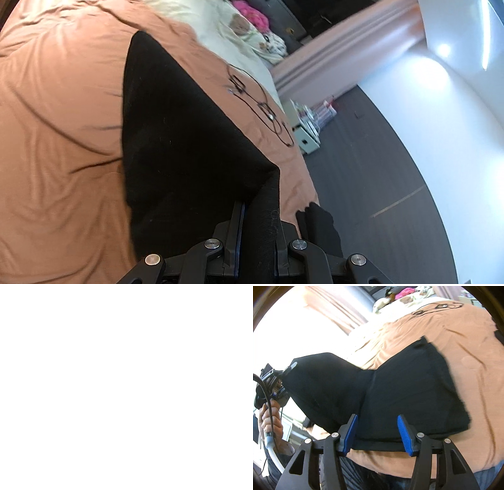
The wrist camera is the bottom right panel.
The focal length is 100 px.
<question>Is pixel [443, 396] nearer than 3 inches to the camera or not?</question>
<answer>no</answer>
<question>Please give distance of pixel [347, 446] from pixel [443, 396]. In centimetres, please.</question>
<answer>17.8 centimetres</answer>
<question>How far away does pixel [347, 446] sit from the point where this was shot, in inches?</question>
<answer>2.7 inches</answer>
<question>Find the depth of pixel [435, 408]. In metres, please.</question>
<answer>0.158 metres</answer>
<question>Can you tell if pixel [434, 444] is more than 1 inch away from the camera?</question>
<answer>yes</answer>
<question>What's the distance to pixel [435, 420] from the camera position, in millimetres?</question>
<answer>144 millimetres</answer>
